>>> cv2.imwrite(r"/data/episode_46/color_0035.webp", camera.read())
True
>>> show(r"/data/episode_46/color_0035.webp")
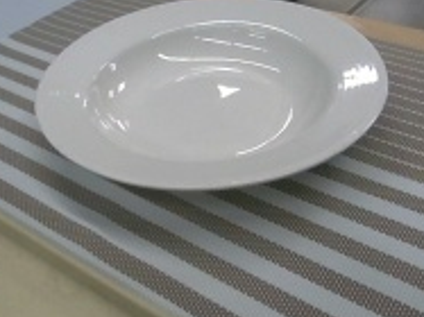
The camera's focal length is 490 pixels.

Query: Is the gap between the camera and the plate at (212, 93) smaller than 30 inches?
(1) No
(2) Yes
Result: (2)
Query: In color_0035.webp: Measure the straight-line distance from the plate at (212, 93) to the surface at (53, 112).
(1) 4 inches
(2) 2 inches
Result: (1)
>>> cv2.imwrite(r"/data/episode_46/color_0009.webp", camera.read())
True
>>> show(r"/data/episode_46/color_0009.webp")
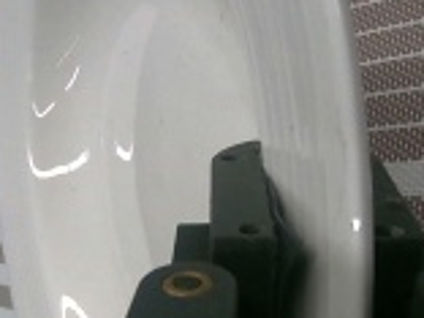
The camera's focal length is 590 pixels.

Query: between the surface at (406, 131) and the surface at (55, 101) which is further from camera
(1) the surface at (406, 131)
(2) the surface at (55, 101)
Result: (2)
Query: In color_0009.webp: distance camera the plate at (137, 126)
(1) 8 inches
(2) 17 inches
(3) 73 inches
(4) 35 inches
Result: (1)
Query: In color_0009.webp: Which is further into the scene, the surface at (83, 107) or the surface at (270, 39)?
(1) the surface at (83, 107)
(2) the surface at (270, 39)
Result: (1)
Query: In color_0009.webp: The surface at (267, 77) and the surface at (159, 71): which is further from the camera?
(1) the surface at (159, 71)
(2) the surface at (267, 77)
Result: (1)
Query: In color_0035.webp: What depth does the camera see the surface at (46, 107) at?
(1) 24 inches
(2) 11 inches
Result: (2)
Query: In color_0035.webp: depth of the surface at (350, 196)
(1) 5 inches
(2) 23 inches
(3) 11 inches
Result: (3)
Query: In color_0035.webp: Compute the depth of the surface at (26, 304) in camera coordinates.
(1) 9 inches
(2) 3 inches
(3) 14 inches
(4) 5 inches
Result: (1)
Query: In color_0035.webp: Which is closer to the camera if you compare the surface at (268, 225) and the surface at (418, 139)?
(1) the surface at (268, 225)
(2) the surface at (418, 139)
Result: (1)
